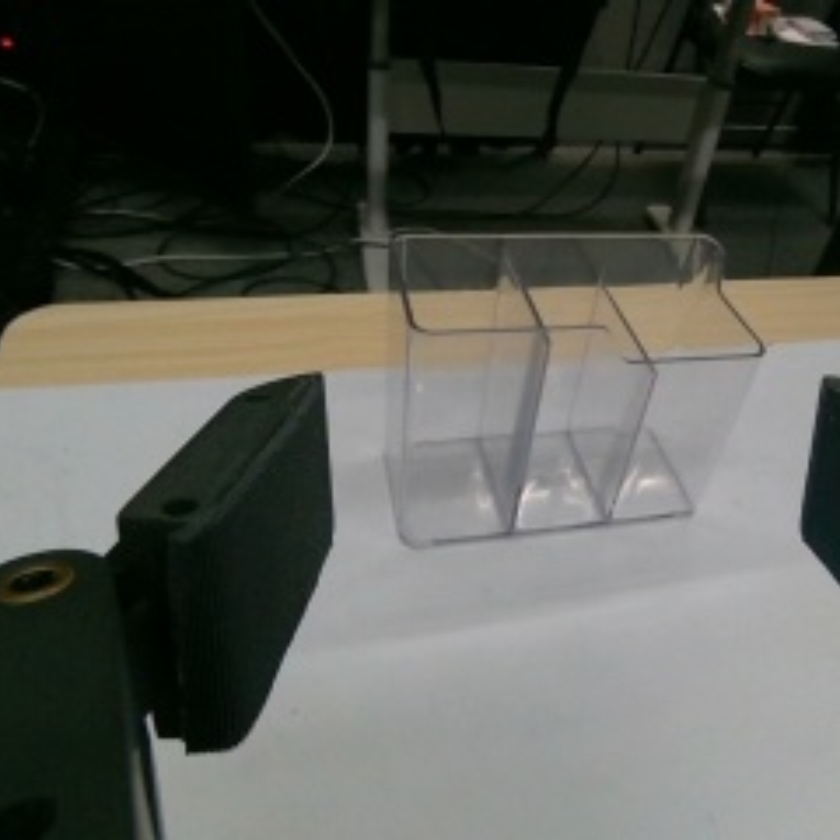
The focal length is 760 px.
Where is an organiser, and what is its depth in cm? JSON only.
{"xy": [579, 351], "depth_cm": 24.4}
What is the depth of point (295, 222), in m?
1.683
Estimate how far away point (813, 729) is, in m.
0.254
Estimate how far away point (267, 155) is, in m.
1.822
